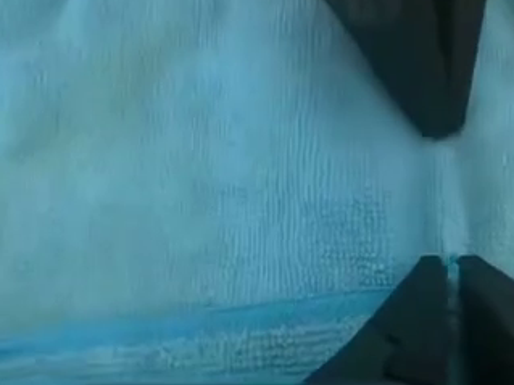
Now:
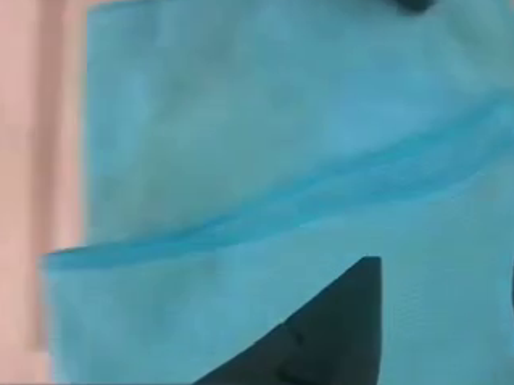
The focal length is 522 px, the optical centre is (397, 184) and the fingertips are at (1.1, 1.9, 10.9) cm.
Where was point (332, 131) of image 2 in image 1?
[248, 262]
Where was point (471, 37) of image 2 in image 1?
[494, 202]
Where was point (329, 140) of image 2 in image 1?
[239, 273]
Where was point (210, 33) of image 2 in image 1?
[128, 47]
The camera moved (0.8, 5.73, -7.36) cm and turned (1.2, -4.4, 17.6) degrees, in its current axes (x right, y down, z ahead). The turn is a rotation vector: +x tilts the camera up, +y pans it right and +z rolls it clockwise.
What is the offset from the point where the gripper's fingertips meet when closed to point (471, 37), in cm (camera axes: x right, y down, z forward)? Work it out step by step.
Match in image 1: (494, 202)
Lens distortion: small
Corrected for the turn = (494, 202) rotated by (-1.2, 4.4, -17.6) degrees = (538, 176)
Disparity in y = 176 − 37 = 139 px
Pixels from centre = 176 − 184 = -8 px
Depth = (focal length × move down − pixels from centre × move ahead) ÷ disparity = (522 × 5.73 − (-8) × (-7.36)) ÷ 139 = (2991.06 − 58.88) ÷ 139 = 2932.18 ÷ 139 = 21.1 cm
Right of the camera = (x − centre x) × depth ÷ focal length = (471 − 397) × 21.1 ÷ 522 = 3.0 cm
Down from the camera = (y − centre y) × depth ÷ focal length = (37 − 184) × 21.1 ÷ 522 = -5.9 cm
Offset = (right, down, depth) − fingertips = (3.0, -5.9, 21.1) − (1.1, 1.9, 10.9) = (1.9, -7.8, 10.2) cm
Between the fingers? no
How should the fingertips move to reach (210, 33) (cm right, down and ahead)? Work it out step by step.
Match in image 1: (128, 47)
Lens distortion: small
Corrected for the turn = (128, 47) rotated by (-1.2, 4.4, -17.6) degrees = (152, 141)
Disparity in y = 141 − 33 = 108 px
Pixels from centre = 141 − 184 = -43 px
Depth = (focal length × move down − pixels from centre × move ahead) ÷ disparity = (522 × 5.73 − (-43) × (-7.36)) ÷ 108 = (2991.06 − 316.48) ÷ 108 = 2674.58 ÷ 108 = 24.8 cm
Right of the camera = (x − centre x) × depth ÷ focal length = (210 − 397) × 24.8 ÷ 522 = -8.9 cm
Down from the camera = (y − centre y) × depth ÷ focal length = (33 − 184) × 24.8 ÷ 522 = -7.2 cm
Offset = (right, down, depth) − fingertips = (-8.9, -7.2, 24.8) − (1.1, 1.9, 10.9) = (-10.0, -9.1, 13.9) cm
Between the fingers? no
